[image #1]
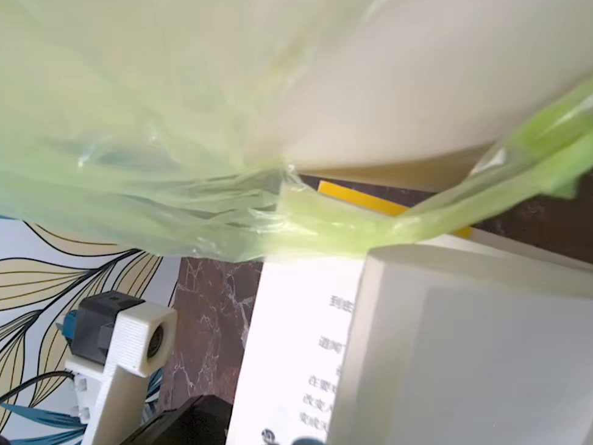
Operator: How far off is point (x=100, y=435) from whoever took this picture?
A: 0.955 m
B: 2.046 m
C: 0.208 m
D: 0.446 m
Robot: C
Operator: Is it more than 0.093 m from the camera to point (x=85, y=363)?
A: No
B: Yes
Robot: B
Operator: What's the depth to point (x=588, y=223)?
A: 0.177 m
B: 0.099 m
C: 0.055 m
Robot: A
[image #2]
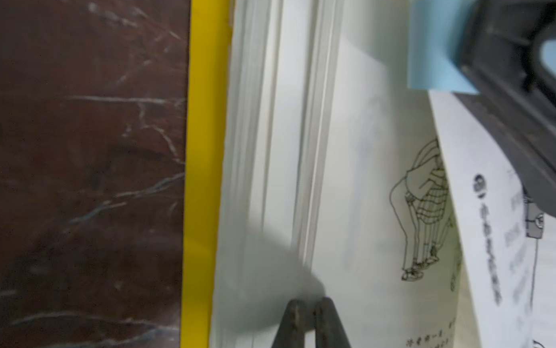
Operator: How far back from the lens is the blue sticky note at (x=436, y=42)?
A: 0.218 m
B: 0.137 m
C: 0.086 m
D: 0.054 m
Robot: D
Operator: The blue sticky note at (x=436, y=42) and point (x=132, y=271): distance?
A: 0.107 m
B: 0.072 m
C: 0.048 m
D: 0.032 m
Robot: A
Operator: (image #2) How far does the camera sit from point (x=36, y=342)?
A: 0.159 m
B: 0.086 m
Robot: B
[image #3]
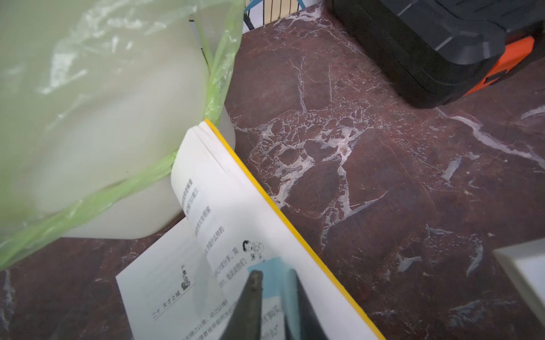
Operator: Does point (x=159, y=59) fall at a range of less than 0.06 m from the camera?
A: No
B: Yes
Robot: A
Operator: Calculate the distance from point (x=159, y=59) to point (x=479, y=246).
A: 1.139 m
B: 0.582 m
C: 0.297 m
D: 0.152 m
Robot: C
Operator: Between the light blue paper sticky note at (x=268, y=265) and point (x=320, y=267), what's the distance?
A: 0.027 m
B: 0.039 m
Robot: A
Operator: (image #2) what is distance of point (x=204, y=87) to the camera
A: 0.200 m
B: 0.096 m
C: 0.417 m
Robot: B
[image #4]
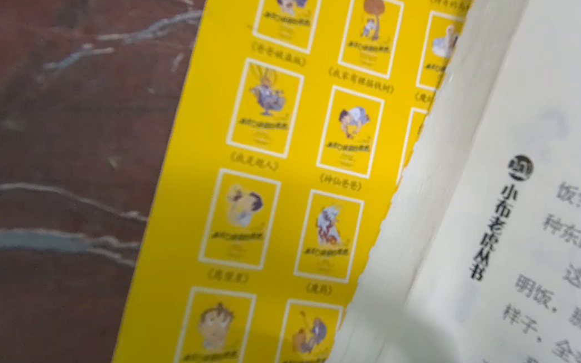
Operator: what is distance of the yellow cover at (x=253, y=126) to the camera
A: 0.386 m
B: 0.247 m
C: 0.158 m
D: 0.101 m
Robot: D
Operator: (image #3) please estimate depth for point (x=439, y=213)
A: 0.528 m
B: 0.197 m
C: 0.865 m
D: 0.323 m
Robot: B
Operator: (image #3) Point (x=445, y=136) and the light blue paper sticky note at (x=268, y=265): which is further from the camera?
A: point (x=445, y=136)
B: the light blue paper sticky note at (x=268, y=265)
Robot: A
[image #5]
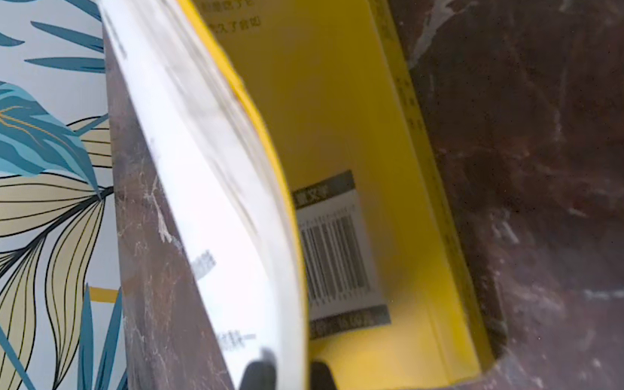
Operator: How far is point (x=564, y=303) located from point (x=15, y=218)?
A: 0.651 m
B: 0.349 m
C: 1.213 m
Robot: A
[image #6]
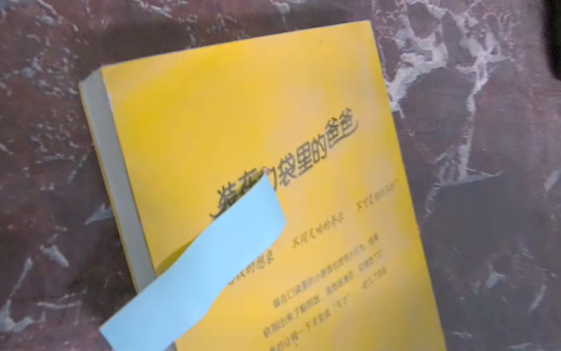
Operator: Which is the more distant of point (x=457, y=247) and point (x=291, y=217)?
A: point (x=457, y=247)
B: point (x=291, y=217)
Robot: A
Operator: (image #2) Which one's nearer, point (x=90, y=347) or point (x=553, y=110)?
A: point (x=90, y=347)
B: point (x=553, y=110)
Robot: B
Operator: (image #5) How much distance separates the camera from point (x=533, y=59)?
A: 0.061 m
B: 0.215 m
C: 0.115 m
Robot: C
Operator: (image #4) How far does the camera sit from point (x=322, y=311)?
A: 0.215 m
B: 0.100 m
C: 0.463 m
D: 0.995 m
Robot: B
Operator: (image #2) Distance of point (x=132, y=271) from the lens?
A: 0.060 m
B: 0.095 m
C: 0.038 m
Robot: B
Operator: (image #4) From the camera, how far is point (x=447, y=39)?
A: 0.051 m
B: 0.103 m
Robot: B
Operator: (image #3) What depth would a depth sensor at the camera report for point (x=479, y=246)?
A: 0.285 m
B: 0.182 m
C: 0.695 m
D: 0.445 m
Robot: B
